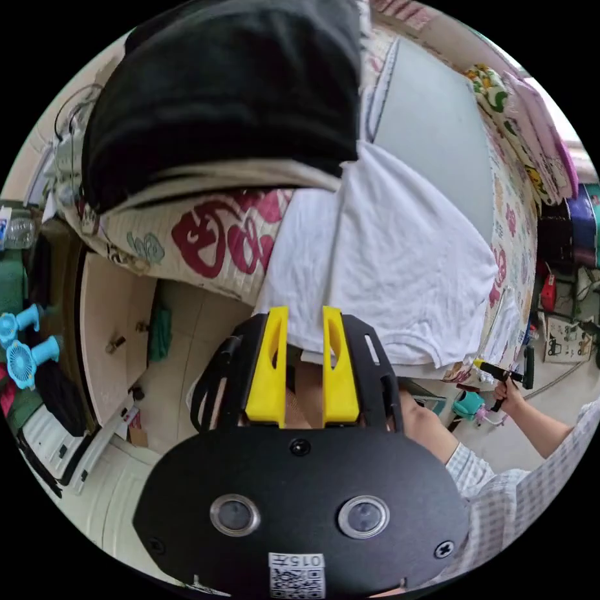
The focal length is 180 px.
Query: depth of the surface at column 446, row 297
Reply in plain English.
Result: Approximately 403mm.
Query: depth of the surface at column 183, row 392
Reply in plain English.
Result: Approximately 883mm.
Query: depth of the surface at column 177, row 345
Reply in plain English.
Result: Approximately 850mm.
